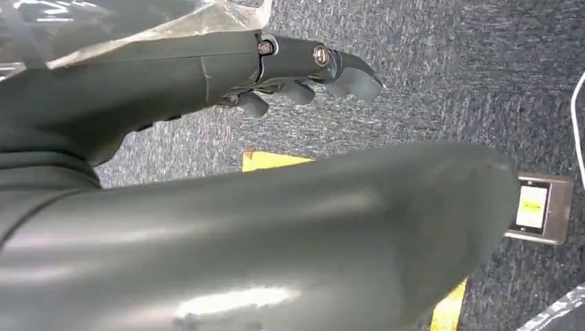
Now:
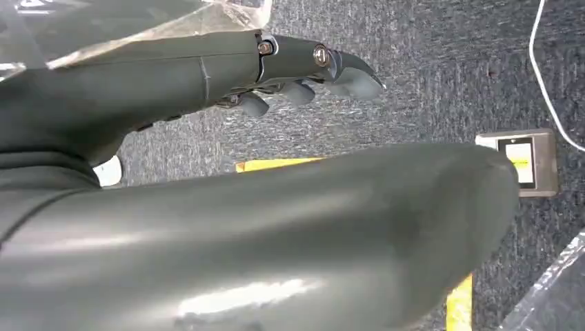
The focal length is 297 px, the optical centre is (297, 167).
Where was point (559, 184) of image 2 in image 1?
[568, 235]
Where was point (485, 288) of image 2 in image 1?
[471, 321]
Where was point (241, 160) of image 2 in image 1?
[249, 149]
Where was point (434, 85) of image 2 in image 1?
[461, 111]
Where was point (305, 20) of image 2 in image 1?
[339, 17]
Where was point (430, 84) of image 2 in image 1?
[456, 109]
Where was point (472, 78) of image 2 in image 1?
[501, 112]
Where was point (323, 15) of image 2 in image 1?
[358, 15]
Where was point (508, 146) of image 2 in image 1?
[523, 187]
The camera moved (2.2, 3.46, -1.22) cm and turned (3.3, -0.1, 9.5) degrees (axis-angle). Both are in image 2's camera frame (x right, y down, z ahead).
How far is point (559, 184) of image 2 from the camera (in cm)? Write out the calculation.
Match in image 1: (568, 235)
Lens distortion: small
With the camera's turn undone = (568, 235) rotated by (-3.3, 0.1, -9.5) degrees = (581, 207)
Shift in y = 207 - 184 = 23 px
Pixels from centre = 207 - 167 = 40 px
Depth = (focal length * move down - pixels from centre * move ahead) / shift = (297 * 3.46 - 40 * (-1.22)) / 23 = (1027.62 - (-48.8)) / 23 = 1076.42 / 23 = 46.8 cm
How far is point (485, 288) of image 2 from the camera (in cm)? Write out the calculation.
Match in image 1: (471, 321)
Lens distortion: small
With the camera's turn undone = (471, 321) rotated by (-3.3, 0.1, -9.5) degrees = (502, 311)
Shift in y = 311 - 288 = 23 px
Pixels from centre = 311 - 167 = 144 px
Depth = (focal length * move down - pixels from centre * move ahead) / shift = (297 * 3.46 - 144 * (-1.22)) / 23 = (1027.62 - (-175.68)) / 23 = 1203.3 / 23 = 52.3 cm
